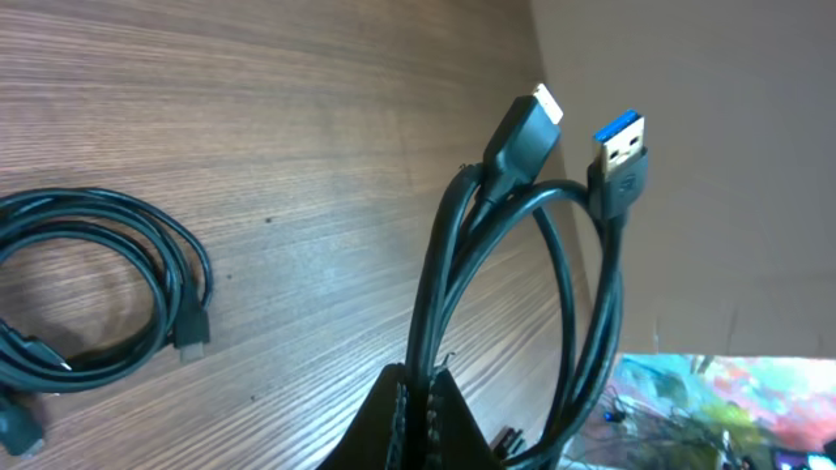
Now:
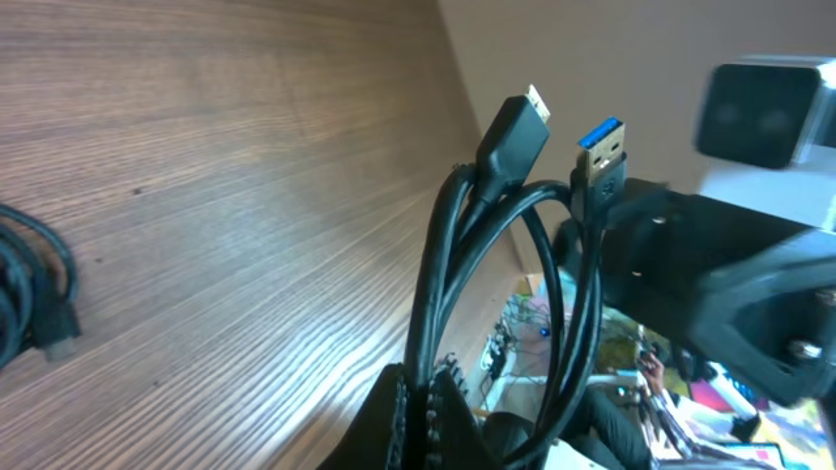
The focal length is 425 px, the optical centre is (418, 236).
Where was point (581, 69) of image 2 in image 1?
[686, 150]
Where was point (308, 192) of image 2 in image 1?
[406, 239]
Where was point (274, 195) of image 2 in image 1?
[377, 238]
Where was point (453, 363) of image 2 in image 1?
[519, 434]
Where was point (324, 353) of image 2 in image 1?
hidden
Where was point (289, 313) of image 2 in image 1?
[372, 353]
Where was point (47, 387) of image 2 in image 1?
[172, 382]
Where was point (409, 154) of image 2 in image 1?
hidden
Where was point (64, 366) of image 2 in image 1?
[187, 366]
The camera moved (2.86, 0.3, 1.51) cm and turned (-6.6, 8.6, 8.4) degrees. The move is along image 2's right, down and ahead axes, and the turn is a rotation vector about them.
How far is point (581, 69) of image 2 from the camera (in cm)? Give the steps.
Match in image 1: (686, 150)
Lens distortion: small
Without the rotation = (686, 150) rotated by (6.6, -8.6, -8.4) degrees = (594, 74)
Shift in x = 594 − 581 = 13 px
Pixels from centre = 594 − 418 = 176 px
Depth = (focal length × move right − pixels from centre × move ahead) / shift = (425 × 2.86 − 176 × 1.51) / 13 = (1215.5 − 265.76) / 13 = 949.74 / 13 = 73.1 cm
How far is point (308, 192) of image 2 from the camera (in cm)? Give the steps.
Match in image 1: (406, 239)
Lens distortion: small
Without the rotation = (406, 239) rotated by (6.6, -8.6, -8.4) degrees = (338, 196)
Shift in x = 338 − 308 = 30 px
Pixels from centre = 338 − 418 = -80 px
Depth = (focal length × move right − pixels from centre × move ahead) / shift = (425 × 2.86 − (-80) × 1.51) / 30 = (1215.5 − (-120.8)) / 30 = 1336.3 / 30 = 44.5 cm
